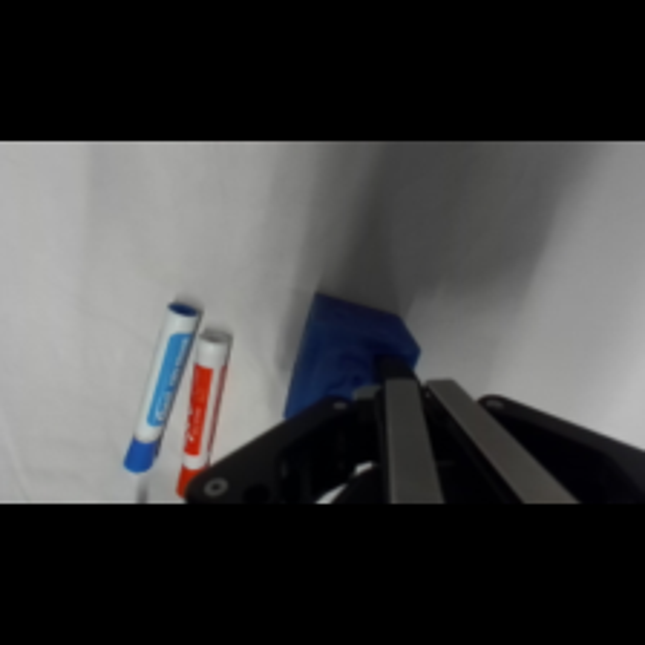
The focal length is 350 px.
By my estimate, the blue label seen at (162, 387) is 0.206 meters from the camera.
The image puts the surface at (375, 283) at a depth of 0.196 meters.
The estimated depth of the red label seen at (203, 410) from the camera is 0.210 meters.
